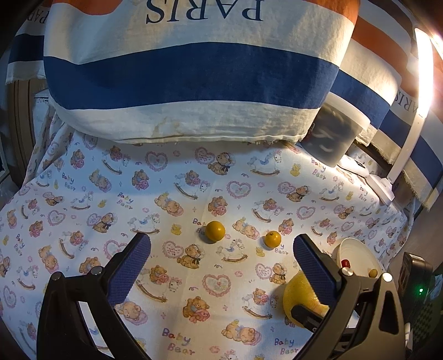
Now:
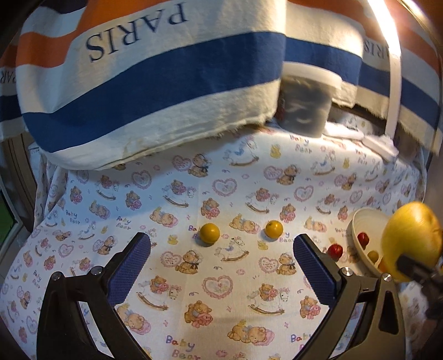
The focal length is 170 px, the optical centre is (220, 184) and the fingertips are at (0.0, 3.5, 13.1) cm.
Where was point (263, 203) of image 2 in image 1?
[267, 212]
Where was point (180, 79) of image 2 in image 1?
[237, 75]
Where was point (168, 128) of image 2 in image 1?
[210, 121]
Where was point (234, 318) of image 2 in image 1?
[229, 316]
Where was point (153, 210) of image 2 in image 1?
[159, 194]
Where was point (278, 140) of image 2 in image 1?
[301, 161]
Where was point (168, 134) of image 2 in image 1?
[208, 127]
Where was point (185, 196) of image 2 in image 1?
[197, 189]
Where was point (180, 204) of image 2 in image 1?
[190, 195]
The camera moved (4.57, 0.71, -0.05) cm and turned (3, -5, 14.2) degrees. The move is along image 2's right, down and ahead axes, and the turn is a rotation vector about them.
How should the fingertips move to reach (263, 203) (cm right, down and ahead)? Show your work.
Same point in image 1: (267, 212)
Lens distortion: small
With the camera's turn undone = (267, 212) rotated by (-3, 5, -14.2) degrees = (291, 207)
Parallax in x = 291 - 263 = 28 px
Pixels from centre = 291 - 220 = 71 px
Depth = (focal length * move right - pixels from centre * move ahead) / parallax = (170 * 4.57 - 71 * (-0.05)) / 28 = (776.9 - (-3.55)) / 28 = 780.45 / 28 = 27.9 cm
Right of the camera = (x - centre x) * depth / focal length = (263 - 220) * 27.9 / 170 = 7.1 cm
Down from the camera = (y - centre y) * depth / focal length = (203 - 184) * 27.9 / 170 = 3.1 cm
From the fingertips = (right, down, depth) - fingertips = (7.1, 3.1, 27.9) - (0.0, 3.5, 13.1) = (7.1, -0.4, 14.8) cm
Between the fingers? no
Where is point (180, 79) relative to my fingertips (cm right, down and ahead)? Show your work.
Same point in image 1: (237, 75)
Lens distortion: too large to triangulate
Depth by eye ~ 14.9 cm
Right of the camera ~ -4.2 cm
Down from the camera ~ -11.0 cm
From the fingertips = (right, down, depth) - fingertips = (-4.2, -11.0, 14.9) - (0.0, 3.5, 13.1) = (-4.2, -14.5, 1.8) cm
Between the fingers? no
